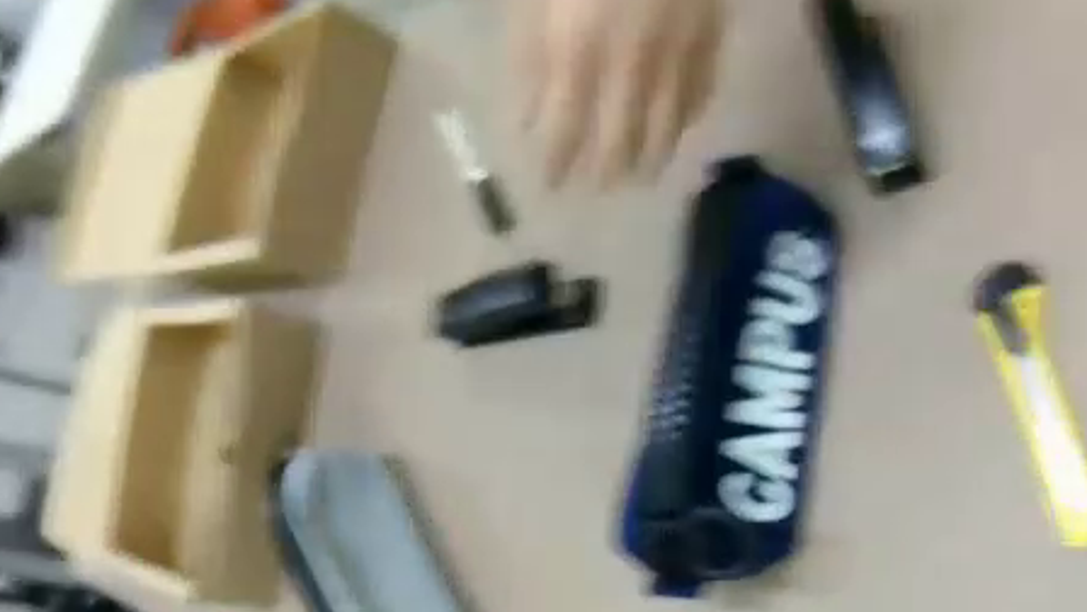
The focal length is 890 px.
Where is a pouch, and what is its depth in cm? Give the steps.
Location: (733, 392)
Edge pixels: (695, 593), (787, 178)
Size in the image = √((787 - 695)² + (593 - 178)²) = 425 px
Physical size ≈ 21.5 cm
Distance from the camera = focal length × physical size / size in the image = 890 × 21.5 / 425 = 45.0 cm
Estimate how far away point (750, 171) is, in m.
0.431
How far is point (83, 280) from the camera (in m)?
0.796
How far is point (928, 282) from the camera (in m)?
0.443
